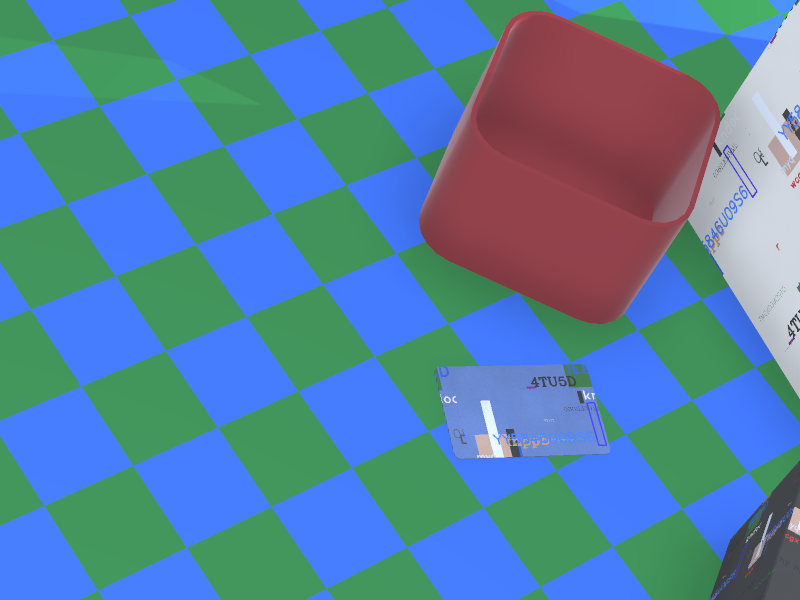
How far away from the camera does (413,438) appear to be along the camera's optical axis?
41.77 inches

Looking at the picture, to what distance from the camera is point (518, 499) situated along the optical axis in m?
1.059

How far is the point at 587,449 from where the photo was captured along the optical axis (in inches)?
42.81

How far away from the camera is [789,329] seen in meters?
1.141

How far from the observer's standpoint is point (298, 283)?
1094 mm

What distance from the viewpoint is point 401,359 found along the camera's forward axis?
3.563ft

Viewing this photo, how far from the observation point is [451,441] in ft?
3.496

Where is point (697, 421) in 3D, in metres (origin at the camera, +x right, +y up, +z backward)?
(0.156, -0.064, -1.119)

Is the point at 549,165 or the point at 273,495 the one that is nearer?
the point at 273,495

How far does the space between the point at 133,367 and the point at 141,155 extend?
0.431ft

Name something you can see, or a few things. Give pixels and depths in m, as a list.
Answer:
- bin (583, 141): 1.190 m

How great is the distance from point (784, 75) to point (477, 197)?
6.73 inches

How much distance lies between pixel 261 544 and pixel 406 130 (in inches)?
10.99

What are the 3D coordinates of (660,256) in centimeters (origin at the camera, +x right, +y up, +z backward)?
(13.4, 2.2, -109.9)

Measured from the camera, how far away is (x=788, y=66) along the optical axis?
1.093 meters

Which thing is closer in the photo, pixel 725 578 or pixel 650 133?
pixel 725 578

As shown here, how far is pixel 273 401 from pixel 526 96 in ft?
0.807

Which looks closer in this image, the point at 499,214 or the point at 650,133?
the point at 499,214
